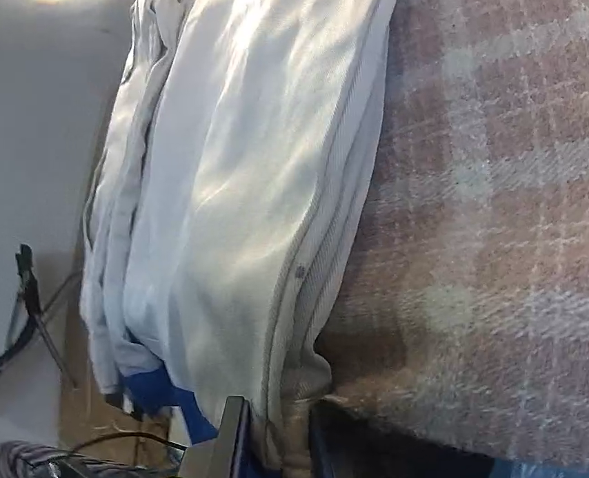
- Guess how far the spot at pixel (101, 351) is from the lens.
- Along the camera's viewing axis, the spot at pixel (101, 351) is 0.31m out.
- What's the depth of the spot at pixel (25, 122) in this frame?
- Seen from the camera, the spot at pixel (25, 122) lies at a depth of 2.13m.
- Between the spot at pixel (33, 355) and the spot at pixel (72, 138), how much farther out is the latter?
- In this image, the spot at pixel (72, 138) is behind the spot at pixel (33, 355) by roughly 0.34m.
